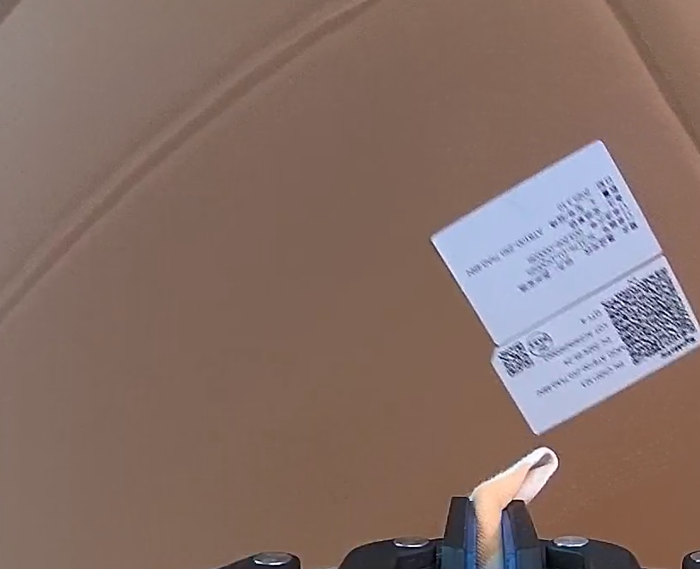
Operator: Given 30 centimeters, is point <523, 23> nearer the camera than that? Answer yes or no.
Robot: Yes.
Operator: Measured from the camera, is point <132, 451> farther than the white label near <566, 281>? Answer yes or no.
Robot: Yes.
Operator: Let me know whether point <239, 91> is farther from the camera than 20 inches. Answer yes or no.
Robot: No.
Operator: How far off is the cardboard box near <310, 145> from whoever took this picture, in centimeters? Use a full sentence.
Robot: In this image, the depth of the cardboard box near <310, 145> is roughly 24.4 centimeters.
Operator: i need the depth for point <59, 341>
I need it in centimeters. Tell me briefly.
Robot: Point <59, 341> appears at a camera distance of 30.0 centimeters.
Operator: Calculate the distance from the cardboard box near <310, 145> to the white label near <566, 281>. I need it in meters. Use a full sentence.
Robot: The estimated distance from the white label near <566, 281> to the cardboard box near <310, 145> is 0.111 meters.
